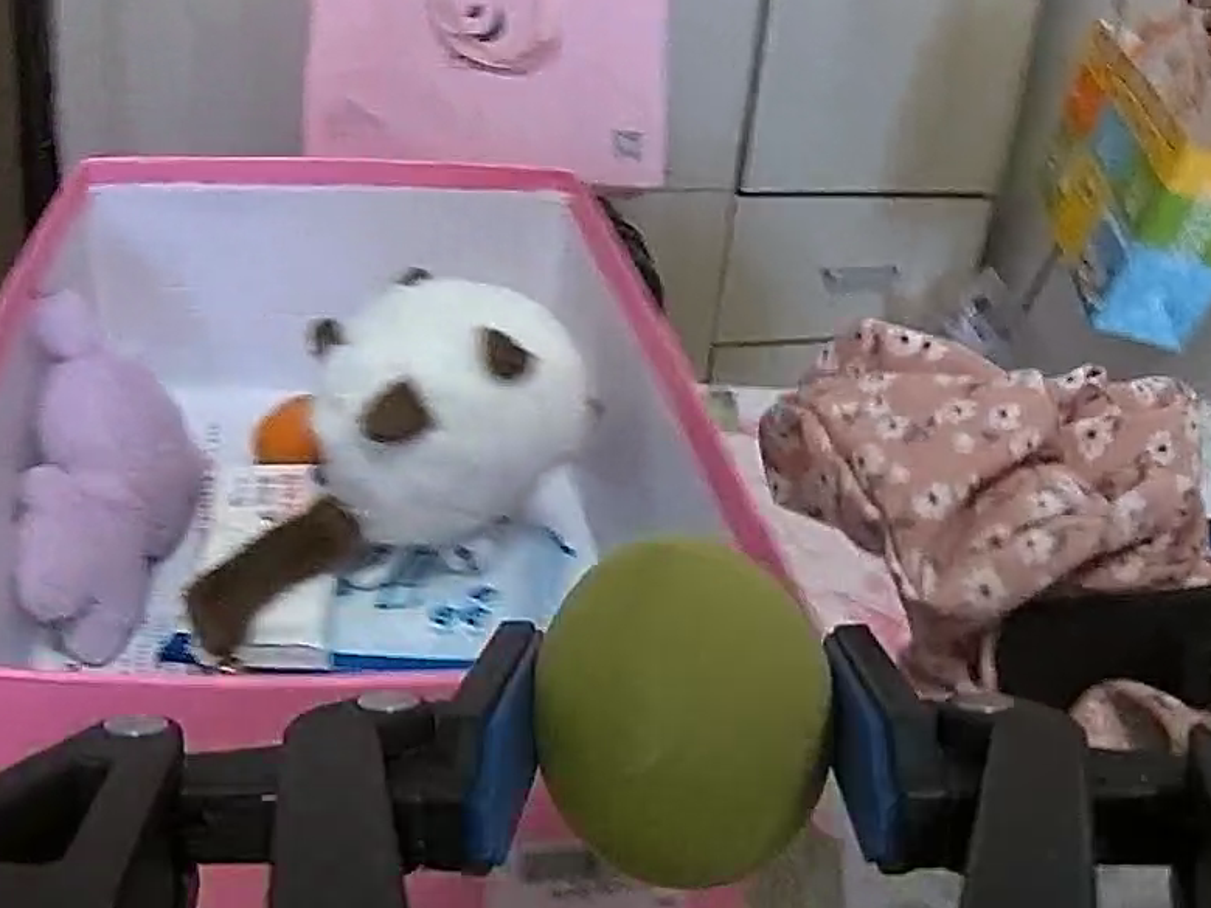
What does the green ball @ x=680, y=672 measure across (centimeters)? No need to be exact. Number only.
3

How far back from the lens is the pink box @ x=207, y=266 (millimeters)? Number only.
444

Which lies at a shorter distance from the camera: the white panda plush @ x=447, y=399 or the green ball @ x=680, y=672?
green ball

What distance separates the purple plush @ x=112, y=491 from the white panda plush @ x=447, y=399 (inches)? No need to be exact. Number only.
5

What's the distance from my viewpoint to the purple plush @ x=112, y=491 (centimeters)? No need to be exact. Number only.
33

